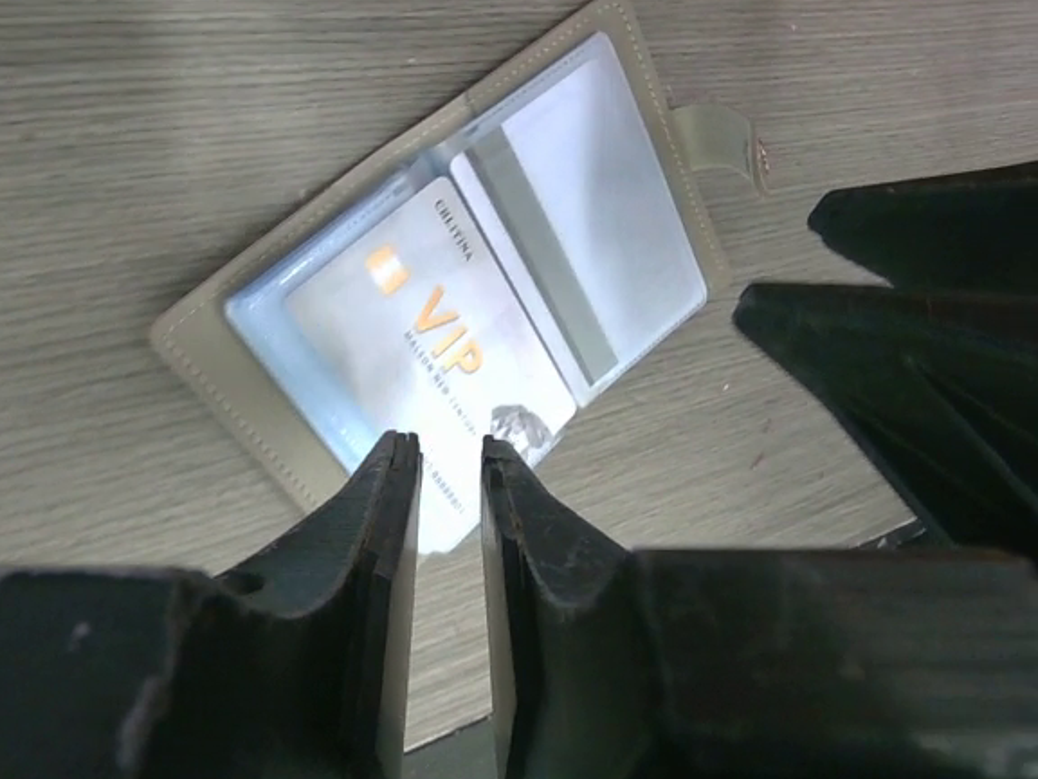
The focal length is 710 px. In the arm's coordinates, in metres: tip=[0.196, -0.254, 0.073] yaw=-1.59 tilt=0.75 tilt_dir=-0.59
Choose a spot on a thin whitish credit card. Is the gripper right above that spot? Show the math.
Thin whitish credit card: at (415, 316)
Going straight down, the gripper lands at: (373, 396)
Gap right in the image ≈ 0.012 m
Gap up in the image ≈ 0.021 m
Image right, in the arm's axes = (cos(yaw), sin(yaw)) = (cos(-1.59), sin(-1.59)) = (-0.019, -1.000)
Image up, in the arm's axes = (-sin(yaw), cos(yaw)) = (1.000, -0.019)
Move = gap right × image right + gap up × image up = 0.012 × (-0.019, -1.000) + 0.021 × (1.000, -0.019) = (0.021, -0.012) m
Target = tip + move = (0.196, -0.254) + (0.021, -0.012) = (0.217, -0.266) m
Distance to move = √(0.021² + (-0.012)²) = 0.024 m
Lined up (within 0.02 m)? 0.024 ≥ 0.02, so no
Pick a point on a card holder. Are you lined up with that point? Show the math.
Card holder: at (507, 255)
Going straight down, the gripper lands at: (373, 396)
Gap right in the image ≈ 0.040 m
Gap up in the image ≈ 0.036 m
Image right, in the arm's axes = (cos(yaw), sin(yaw)) = (cos(-1.59), sin(-1.59)) = (-0.019, -1.000)
Image up, in the arm's axes = (-sin(yaw), cos(yaw)) = (1.000, -0.019)
Move = gap right × image right + gap up × image up = 0.040 × (-0.019, -1.000) + 0.036 × (1.000, -0.019) = (0.035, -0.041) m
Target = tip + move = (0.196, -0.254) + (0.035, -0.041) = (0.231, -0.295) m
Distance to move = √(0.035² + (-0.041)²) = 0.054 m
Lined up (within 0.02 m)? 0.054 ≥ 0.02, so no
